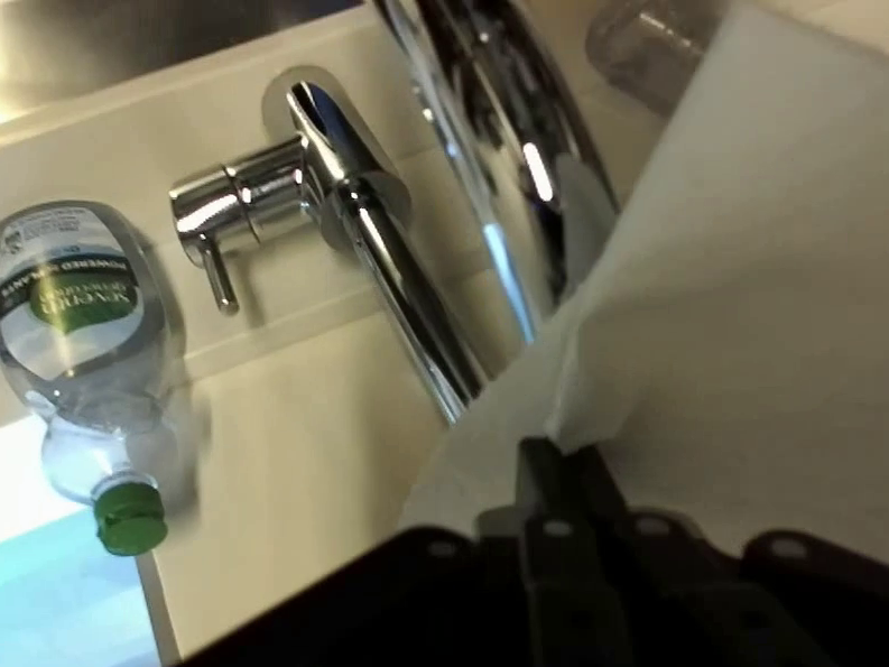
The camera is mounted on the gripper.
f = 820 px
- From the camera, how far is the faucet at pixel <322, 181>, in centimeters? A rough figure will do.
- Roughly 45 cm from the viewpoint.
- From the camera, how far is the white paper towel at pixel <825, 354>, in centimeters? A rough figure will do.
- Roughly 17 cm from the viewpoint.
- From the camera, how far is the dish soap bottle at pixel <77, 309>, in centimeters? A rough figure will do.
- Roughly 43 cm from the viewpoint.
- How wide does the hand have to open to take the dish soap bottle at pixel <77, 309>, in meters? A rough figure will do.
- Somewhere near 0.08 m.
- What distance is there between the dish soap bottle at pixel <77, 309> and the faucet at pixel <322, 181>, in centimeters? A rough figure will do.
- Best guess: 15 cm.
